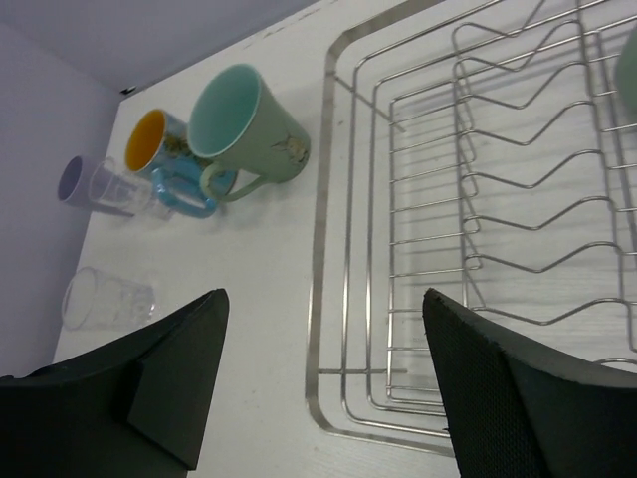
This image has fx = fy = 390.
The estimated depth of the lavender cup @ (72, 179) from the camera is 598 mm.
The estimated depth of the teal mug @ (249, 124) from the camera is 364 mm.
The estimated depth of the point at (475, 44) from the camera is 375 mm.
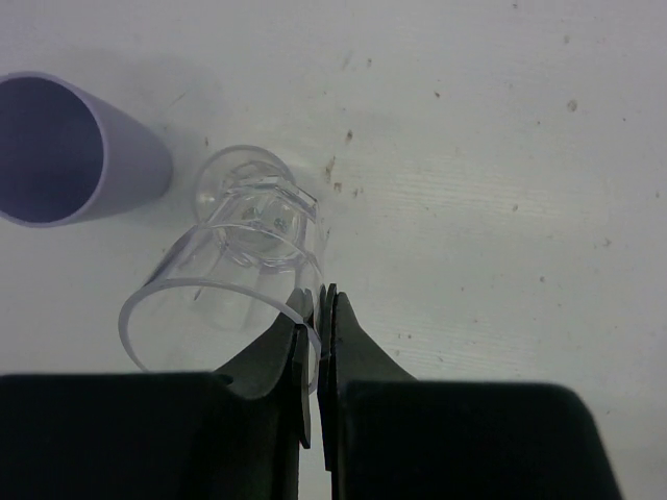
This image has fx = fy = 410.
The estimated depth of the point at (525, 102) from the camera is 293 mm.
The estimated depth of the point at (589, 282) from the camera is 308 mm.
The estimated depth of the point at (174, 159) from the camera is 306 mm.
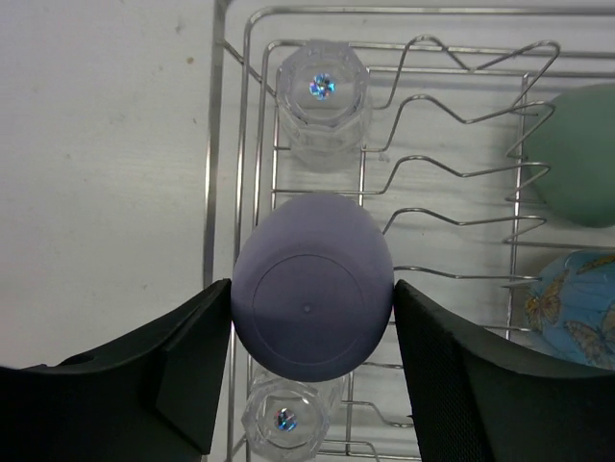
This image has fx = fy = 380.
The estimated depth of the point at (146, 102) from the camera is 296 mm.
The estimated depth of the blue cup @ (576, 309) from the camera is 213 mm.
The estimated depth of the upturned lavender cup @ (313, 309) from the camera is 126 mm.
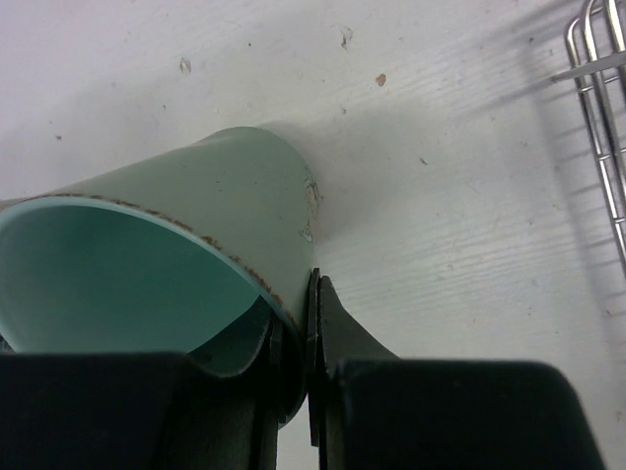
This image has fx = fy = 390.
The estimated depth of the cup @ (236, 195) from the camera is 122 mm.
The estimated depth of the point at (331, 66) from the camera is 199 mm.
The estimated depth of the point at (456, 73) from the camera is 188 mm.
